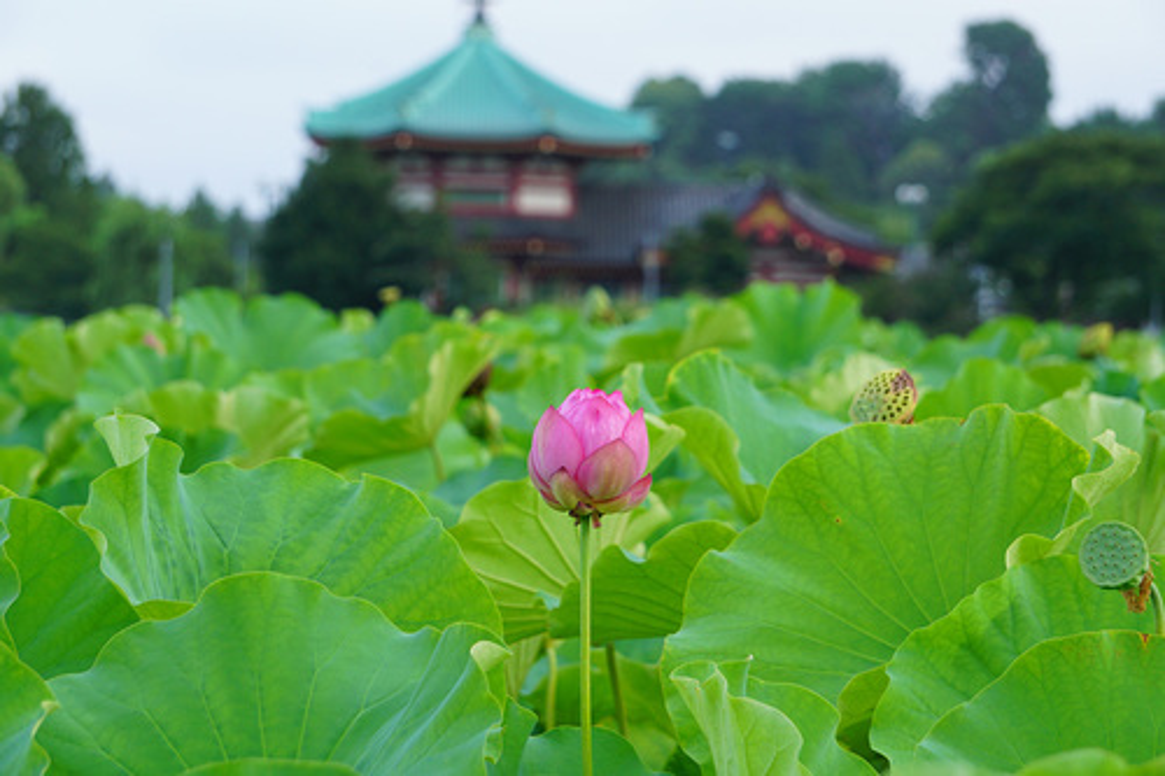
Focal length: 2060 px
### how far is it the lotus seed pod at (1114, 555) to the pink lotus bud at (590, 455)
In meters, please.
0.54 meters

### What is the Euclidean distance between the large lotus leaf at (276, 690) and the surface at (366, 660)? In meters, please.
0.10 meters

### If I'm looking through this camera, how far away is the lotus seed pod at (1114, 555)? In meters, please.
2.09 meters

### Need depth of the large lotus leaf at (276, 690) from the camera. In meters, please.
2.09 meters

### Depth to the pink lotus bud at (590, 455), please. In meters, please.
2.13 meters

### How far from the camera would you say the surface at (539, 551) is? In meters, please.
2.24 meters

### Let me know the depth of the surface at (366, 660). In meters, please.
2.10 meters

